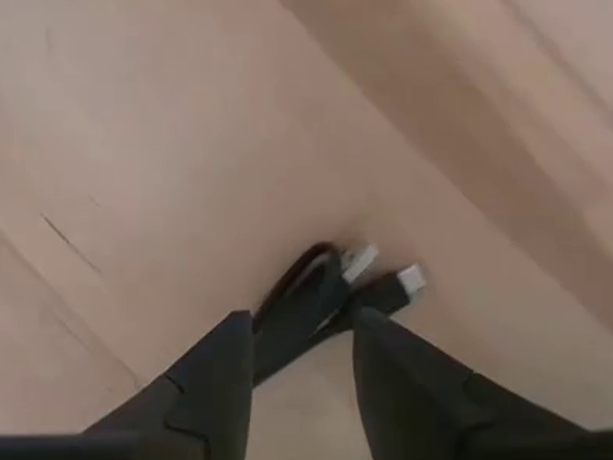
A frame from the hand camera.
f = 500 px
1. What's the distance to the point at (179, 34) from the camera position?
5.9 in
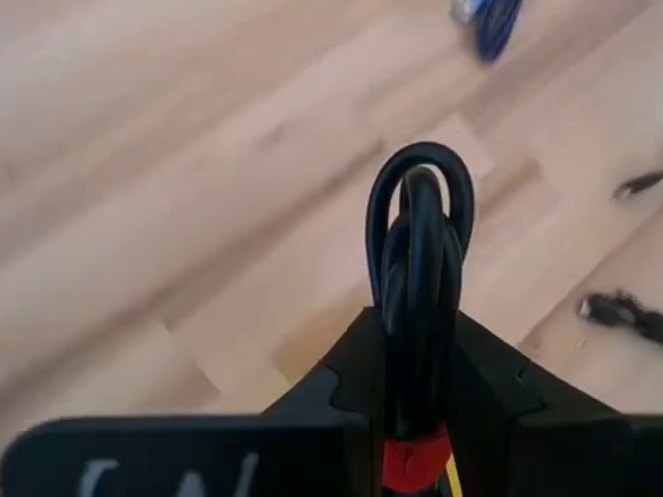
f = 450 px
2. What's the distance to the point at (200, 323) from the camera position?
9.3 in
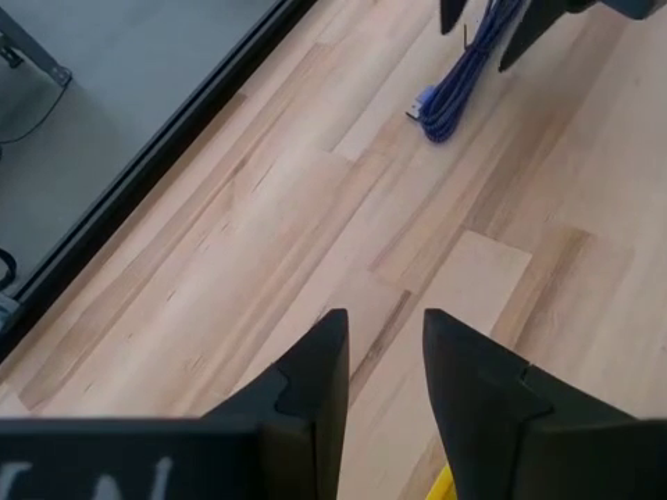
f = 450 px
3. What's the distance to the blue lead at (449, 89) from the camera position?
12.5 in
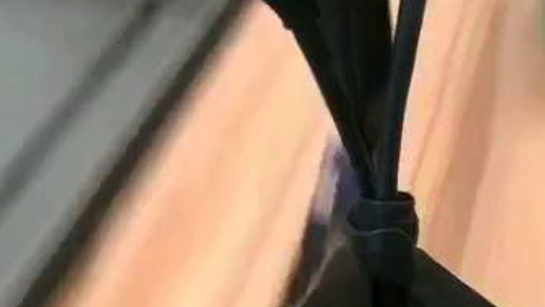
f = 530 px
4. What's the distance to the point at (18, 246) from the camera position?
60.3 in
